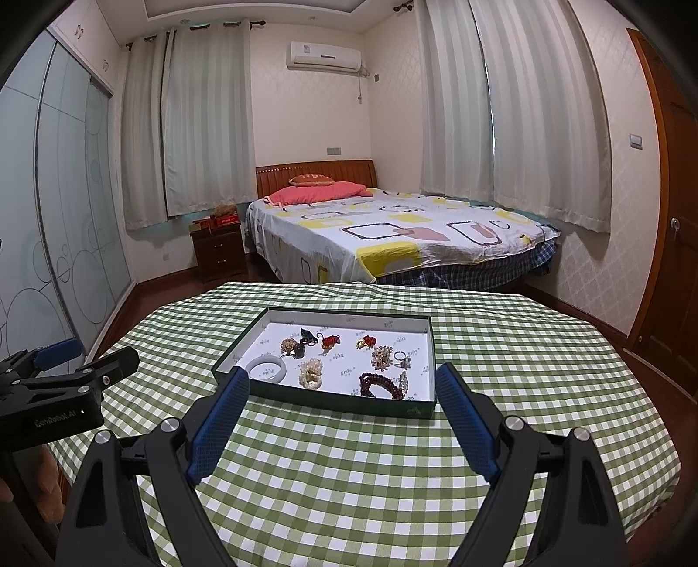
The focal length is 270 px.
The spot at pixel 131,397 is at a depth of 34.3cm.
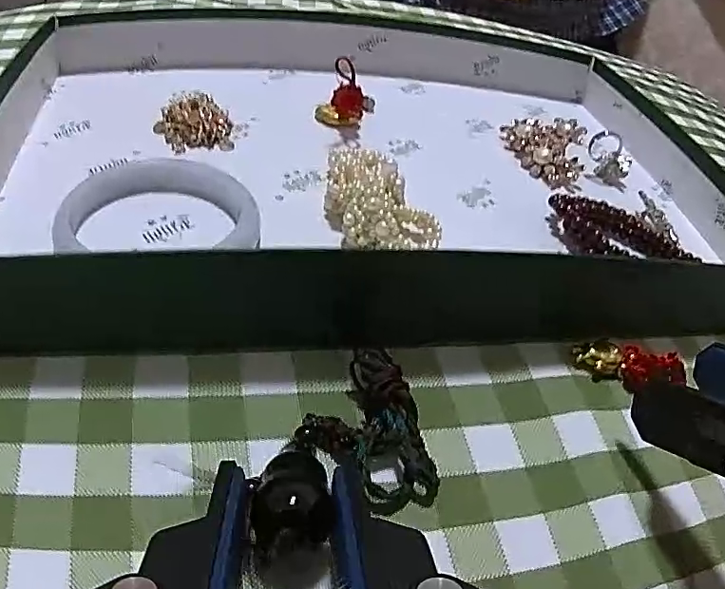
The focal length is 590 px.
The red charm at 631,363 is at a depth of 17.7cm.
